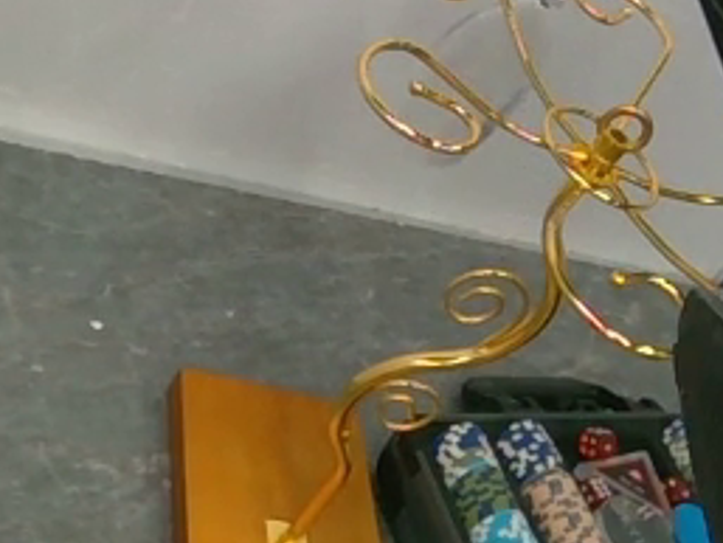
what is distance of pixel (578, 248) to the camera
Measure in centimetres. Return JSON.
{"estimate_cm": 108.6}
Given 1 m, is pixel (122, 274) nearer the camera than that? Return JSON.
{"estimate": true}
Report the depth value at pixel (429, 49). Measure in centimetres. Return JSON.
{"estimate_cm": 88.4}
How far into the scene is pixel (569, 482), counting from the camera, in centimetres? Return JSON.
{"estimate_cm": 74.9}
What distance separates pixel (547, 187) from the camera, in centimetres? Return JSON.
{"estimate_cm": 102.7}
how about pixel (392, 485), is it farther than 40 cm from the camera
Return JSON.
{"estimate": true}
